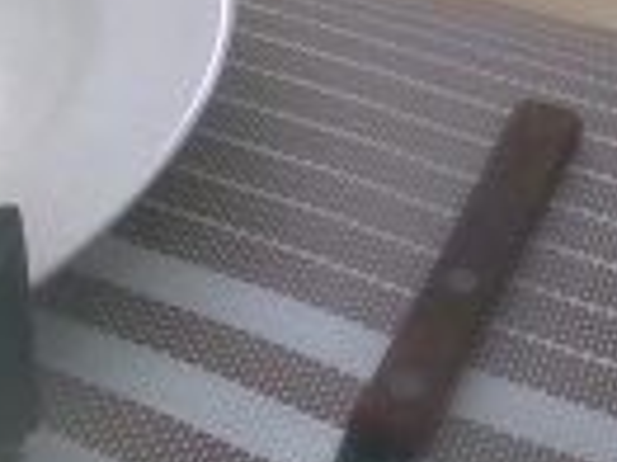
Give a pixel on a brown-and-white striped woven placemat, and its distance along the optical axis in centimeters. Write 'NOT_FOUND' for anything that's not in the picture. (605, 403), 19 cm
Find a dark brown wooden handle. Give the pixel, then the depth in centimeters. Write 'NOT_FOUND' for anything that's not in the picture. (463, 275), 20 cm
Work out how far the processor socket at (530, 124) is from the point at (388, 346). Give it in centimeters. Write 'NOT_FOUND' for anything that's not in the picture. NOT_FOUND
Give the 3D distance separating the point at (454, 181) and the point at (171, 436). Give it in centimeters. 9 cm
